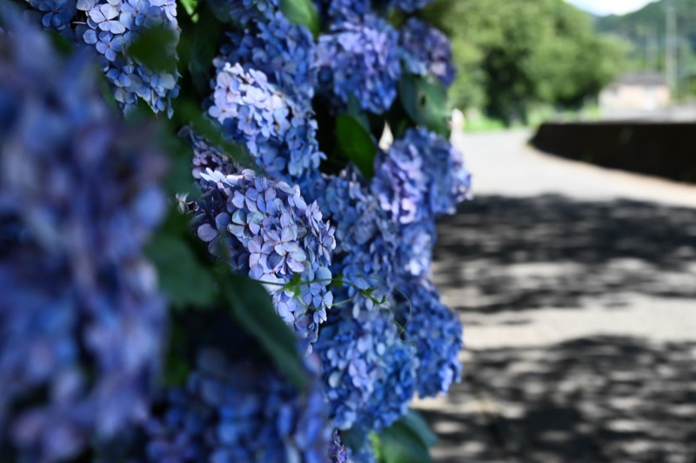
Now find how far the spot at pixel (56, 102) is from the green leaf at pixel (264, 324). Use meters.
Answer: 0.285
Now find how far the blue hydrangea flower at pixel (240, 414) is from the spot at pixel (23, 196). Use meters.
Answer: 0.304
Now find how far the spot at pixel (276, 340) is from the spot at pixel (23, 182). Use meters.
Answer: 0.290
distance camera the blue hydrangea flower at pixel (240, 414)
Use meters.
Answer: 1.156
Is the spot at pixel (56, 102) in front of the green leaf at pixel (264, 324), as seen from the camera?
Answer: yes
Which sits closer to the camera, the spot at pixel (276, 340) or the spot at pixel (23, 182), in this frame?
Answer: spot at pixel (23, 182)
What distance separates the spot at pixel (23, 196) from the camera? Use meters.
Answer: 0.957
